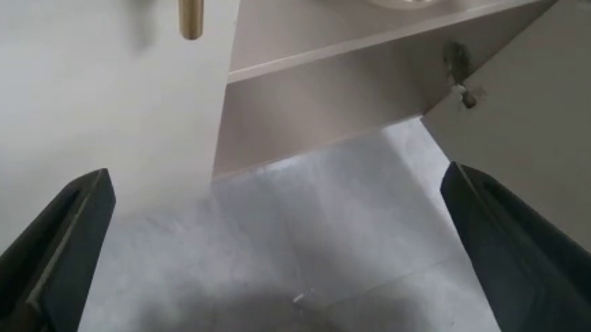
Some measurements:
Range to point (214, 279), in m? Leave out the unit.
0.702
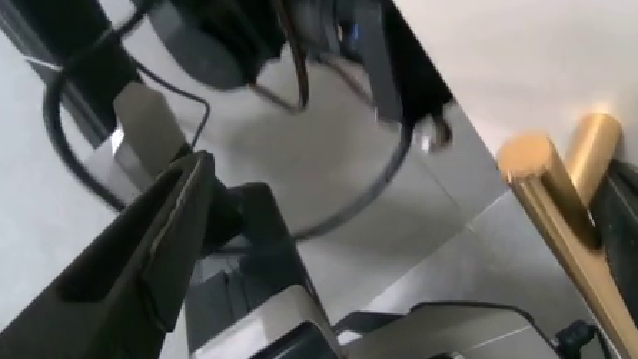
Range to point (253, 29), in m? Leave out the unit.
0.297
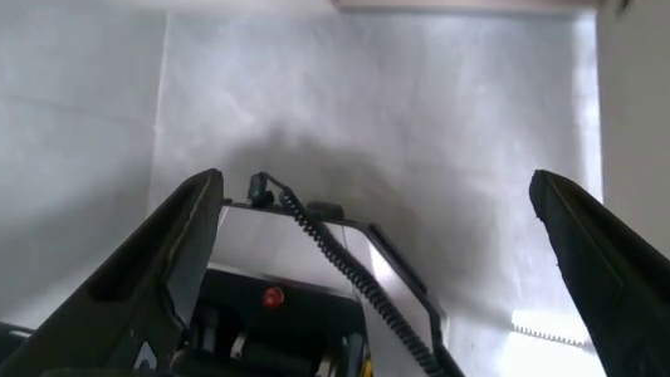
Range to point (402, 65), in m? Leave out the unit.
0.751
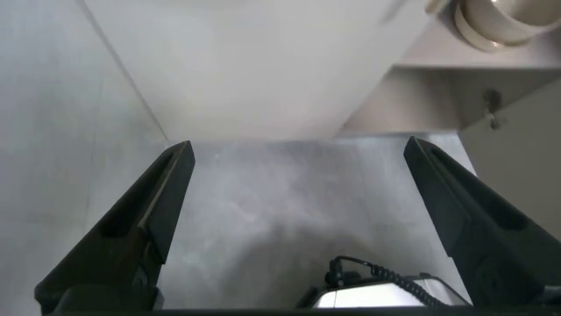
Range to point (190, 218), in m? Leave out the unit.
0.723
